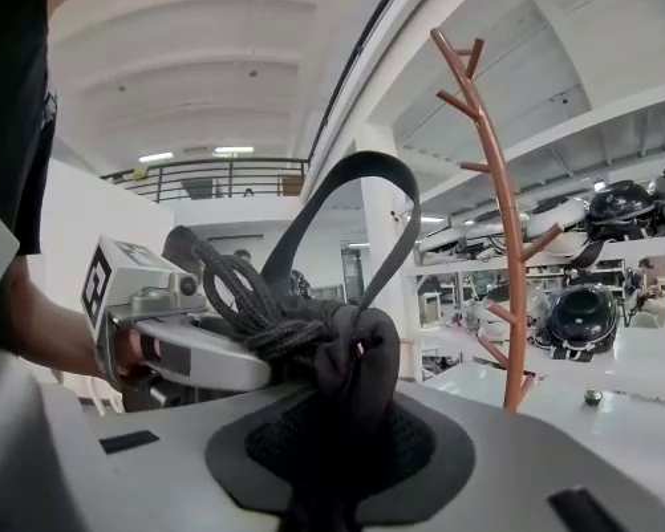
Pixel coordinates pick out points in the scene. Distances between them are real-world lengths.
Query: distance the spot at column 381, row 114 and the spot at column 502, row 372
Roughly is fine.
Result: 2.5m
Query: Please report the distance between the lens and the spot at column 487, row 197. Roughly is fine.
Result: 1.2m
Query: Find which of the spot at column 466, row 138 and the spot at column 506, row 350 lies farther from the camera.
Result: The spot at column 466, row 138
Query: What's the range from the camera to the spot at column 190, row 185? Roughly is fine.
Result: 3.7m
Query: Quick one: depth of the spot at column 502, row 372? Roughly is fine.
Result: 1.3m
Query: Could you tell me how far apart the spot at column 506, row 350 and the spot at column 388, row 251 really are? Roughly is fine.
Result: 1.0m
